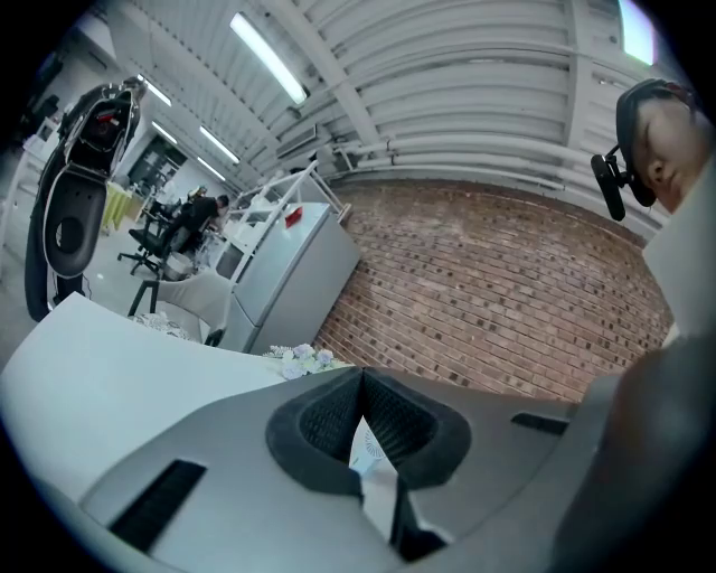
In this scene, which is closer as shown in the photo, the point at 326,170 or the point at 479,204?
the point at 479,204

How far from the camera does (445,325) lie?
100.3 cm

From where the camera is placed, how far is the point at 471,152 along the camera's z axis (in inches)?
44.79

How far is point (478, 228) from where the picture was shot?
1133 millimetres

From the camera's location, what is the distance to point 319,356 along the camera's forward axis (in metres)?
0.53

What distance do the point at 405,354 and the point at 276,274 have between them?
3.133 ft

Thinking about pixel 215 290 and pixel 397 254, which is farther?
pixel 397 254

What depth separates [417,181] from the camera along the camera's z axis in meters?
1.63

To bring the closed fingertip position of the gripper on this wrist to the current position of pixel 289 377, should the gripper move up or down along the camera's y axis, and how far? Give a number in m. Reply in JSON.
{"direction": "down", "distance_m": 0.245}

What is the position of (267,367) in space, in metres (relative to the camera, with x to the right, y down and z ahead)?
(-0.309, 0.279, 0.491)

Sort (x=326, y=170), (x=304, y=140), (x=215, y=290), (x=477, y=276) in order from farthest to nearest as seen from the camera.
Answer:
1. (x=326, y=170)
2. (x=304, y=140)
3. (x=477, y=276)
4. (x=215, y=290)

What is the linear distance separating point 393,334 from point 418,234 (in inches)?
33.19

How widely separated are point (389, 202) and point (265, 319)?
1.59 metres

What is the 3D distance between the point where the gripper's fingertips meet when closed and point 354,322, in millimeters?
1227

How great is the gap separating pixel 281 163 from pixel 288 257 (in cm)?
307.0

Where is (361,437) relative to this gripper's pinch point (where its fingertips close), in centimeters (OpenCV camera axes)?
(-0.4, 40.0, 29.1)

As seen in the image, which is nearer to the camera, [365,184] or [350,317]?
[350,317]

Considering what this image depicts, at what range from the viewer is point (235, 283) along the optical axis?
46.75 inches

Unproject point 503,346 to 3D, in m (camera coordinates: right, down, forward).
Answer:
(0.842, 0.366, 0.787)

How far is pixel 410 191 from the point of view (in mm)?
1618

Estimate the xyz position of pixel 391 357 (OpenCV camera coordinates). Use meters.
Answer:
(0.205, 0.495, 1.077)

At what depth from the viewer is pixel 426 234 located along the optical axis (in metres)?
1.33

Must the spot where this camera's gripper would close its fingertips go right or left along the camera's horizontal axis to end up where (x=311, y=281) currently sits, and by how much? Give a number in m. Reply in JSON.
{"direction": "left", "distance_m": 0.339}

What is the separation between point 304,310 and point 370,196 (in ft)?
4.94

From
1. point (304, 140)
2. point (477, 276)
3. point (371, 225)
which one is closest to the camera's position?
point (477, 276)

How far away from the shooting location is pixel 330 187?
2.42 meters

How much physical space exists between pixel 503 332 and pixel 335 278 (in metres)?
1.20
